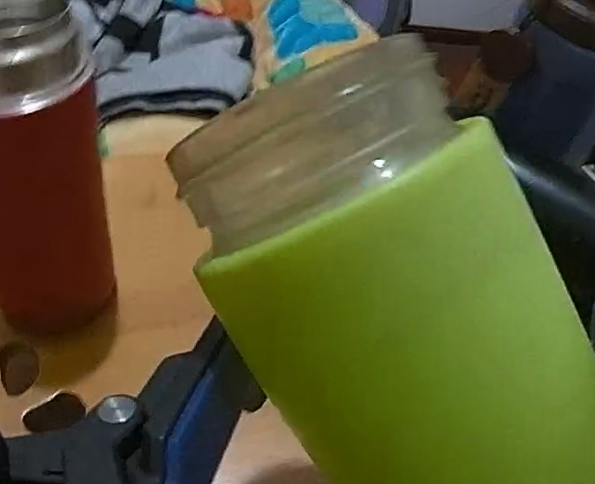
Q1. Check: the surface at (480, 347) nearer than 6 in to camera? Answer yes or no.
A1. yes

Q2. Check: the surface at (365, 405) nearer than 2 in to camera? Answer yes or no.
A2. no

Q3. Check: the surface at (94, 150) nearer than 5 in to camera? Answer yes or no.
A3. no

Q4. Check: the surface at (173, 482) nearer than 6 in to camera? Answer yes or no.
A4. yes

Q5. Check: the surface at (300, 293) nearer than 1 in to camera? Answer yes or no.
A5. no

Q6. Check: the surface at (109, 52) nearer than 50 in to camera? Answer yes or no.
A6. yes

